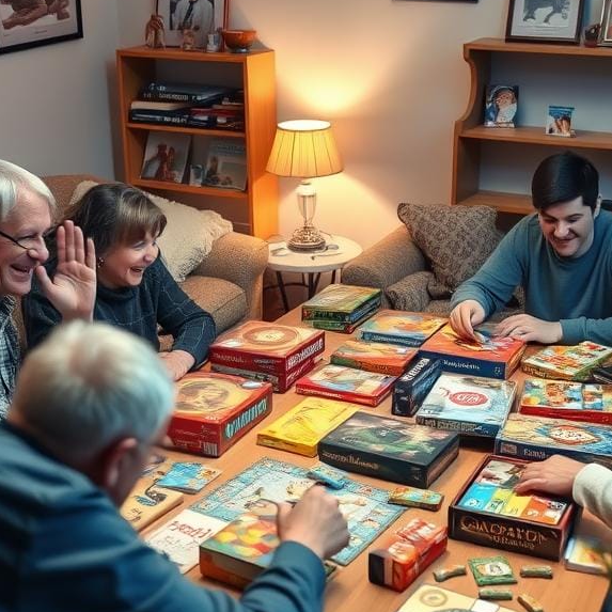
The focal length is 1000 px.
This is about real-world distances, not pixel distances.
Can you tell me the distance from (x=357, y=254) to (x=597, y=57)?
133cm

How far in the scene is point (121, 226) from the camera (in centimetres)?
251

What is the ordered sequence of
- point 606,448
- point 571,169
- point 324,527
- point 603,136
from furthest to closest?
point 603,136 → point 571,169 → point 606,448 → point 324,527

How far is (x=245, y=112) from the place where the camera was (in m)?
4.73

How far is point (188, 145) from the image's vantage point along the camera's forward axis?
5.03 m

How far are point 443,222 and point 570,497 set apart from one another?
2.53 metres

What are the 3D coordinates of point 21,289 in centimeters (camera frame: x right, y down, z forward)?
(-64, -4, 226)

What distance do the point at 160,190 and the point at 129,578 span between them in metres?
4.13

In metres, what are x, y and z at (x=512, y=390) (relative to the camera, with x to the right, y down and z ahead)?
(0.48, 0.20, 2.32)

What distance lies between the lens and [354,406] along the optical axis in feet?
7.57

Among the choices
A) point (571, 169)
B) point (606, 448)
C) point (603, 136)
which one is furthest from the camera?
point (603, 136)

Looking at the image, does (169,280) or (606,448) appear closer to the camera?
(606,448)

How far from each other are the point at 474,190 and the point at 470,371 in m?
2.30

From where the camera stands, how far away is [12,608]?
1.18 meters

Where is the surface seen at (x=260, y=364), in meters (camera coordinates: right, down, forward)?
(-0.11, 0.14, 2.45)

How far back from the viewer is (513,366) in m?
2.50

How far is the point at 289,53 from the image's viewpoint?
487cm

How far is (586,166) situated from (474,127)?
1.57m

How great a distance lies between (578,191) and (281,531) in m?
1.66

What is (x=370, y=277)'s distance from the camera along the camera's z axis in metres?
4.02

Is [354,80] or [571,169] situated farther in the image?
[354,80]

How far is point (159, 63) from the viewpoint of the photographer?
16.8 ft

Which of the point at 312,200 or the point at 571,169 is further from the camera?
the point at 312,200
